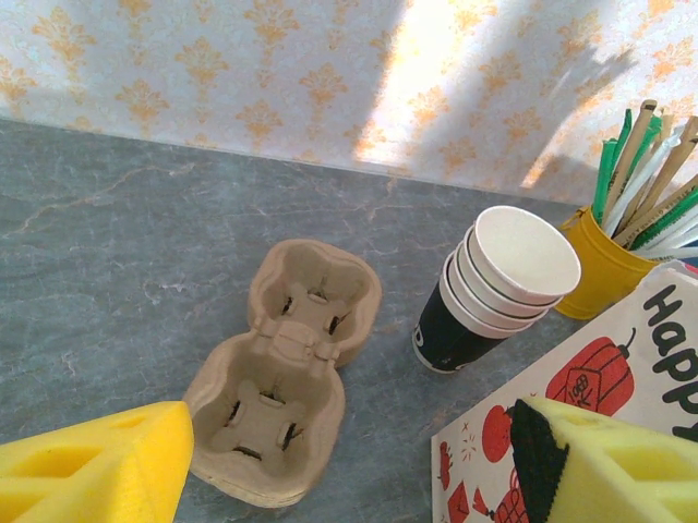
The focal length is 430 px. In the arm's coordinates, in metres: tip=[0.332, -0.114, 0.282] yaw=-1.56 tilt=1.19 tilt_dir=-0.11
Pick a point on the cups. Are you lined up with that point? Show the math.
Cups: pixel (496, 289)
Spot straight below the gripper: below the picture
Offset right in the picture: about 0.145 m
Offset up in the picture: about 0.153 m
Picture right, in the arm's axes = (cos(yaw), sin(yaw)) = (cos(-1.56), sin(-1.56)) = (0.011, -1.000)
Picture up, in the arm's axes = (-sin(yaw), cos(yaw)) = (1.000, 0.011)
Move = offset right * picture right + offset up * picture up = 0.145 * (0.011, -1.000) + 0.153 * (1.000, 0.011) = (0.155, -0.143) m
New position = tip + move = (0.332, -0.114) + (0.155, -0.143) = (0.487, -0.257) m
Length of the move = sqrt(0.155^2 + (-0.143)^2) = 0.211 m
Lined up (within 0.02 m)? 0.211 >= 0.02, so no
